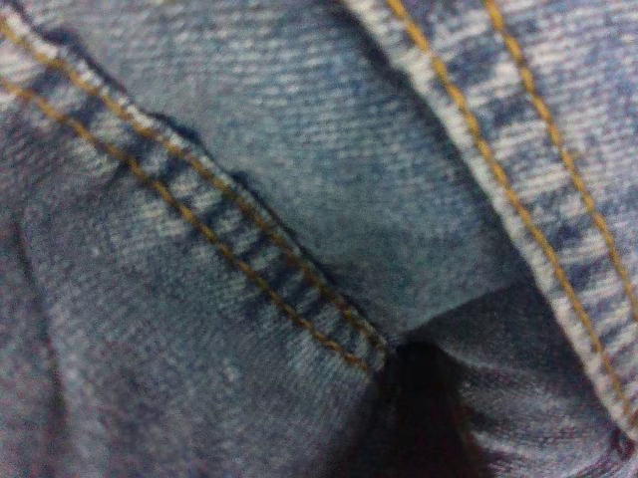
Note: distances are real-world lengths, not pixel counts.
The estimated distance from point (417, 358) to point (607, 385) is 1 inch.
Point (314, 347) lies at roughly 4 inches from the camera.
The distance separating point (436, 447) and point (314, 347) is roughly 1 inch.
